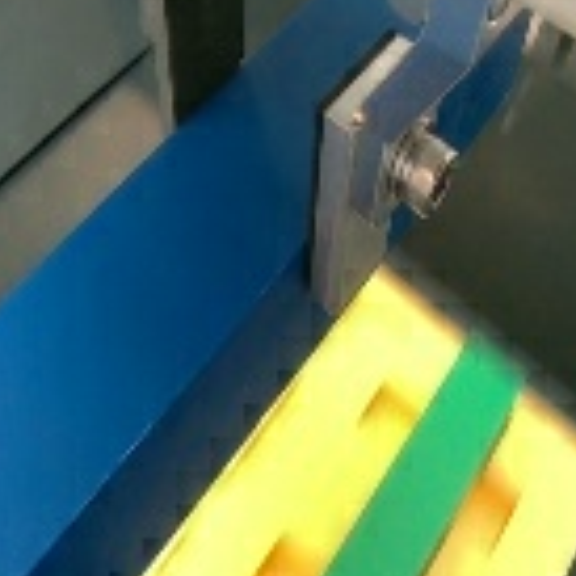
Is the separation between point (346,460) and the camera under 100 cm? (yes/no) Yes.
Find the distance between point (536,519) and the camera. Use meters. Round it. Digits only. 0.38
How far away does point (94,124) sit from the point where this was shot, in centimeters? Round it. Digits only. 58
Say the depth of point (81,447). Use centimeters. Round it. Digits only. 11
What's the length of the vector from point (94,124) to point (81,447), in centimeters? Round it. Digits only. 51
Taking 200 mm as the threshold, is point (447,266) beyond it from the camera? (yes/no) Yes.
